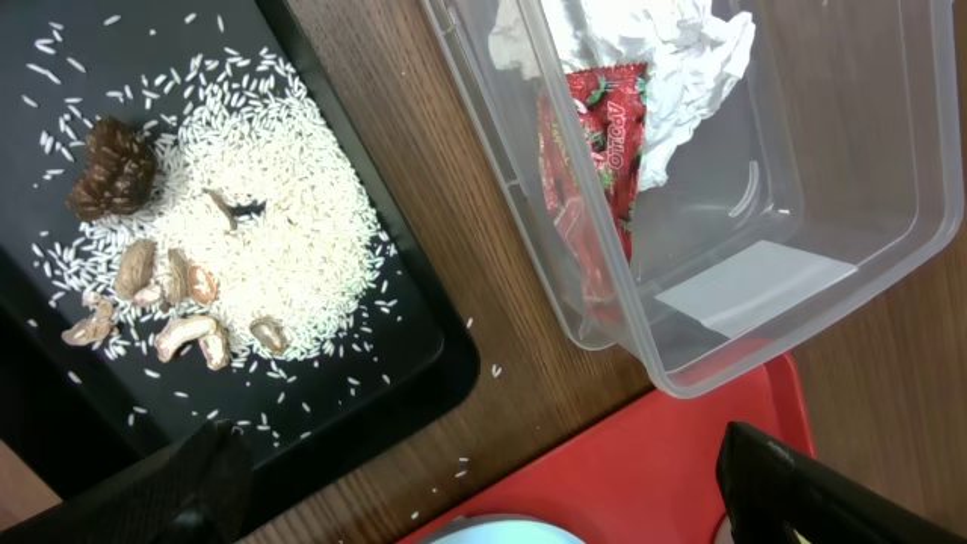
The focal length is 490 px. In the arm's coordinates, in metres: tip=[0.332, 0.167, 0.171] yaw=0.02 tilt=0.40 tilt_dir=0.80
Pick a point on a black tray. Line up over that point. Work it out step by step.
Black tray: pixel (76, 440)
Spot straight below the gripper: (385, 276)
Offset right in the image ≈ -0.149 m
Offset up in the image ≈ -0.073 m
Image right, in the arm's axes = (cos(yaw), sin(yaw)) = (cos(0.02), sin(0.02)) = (1.000, 0.020)
Image up, in the arm's axes = (-sin(yaw), cos(yaw)) = (-0.020, 1.000)
Move = offset right × image right + offset up × image up = -0.149 × (1.000, 0.020) + (-0.073) × (-0.020, 1.000) = (-0.148, -0.076) m
Goal = tip + move = (0.332, 0.167) + (-0.148, -0.076) = (0.184, 0.091) m
Length of the move = √((-0.148)² + (-0.076)²) = 0.166 m
Already lined up (within 0.02 m)? 0.166 ≥ 0.02, so no
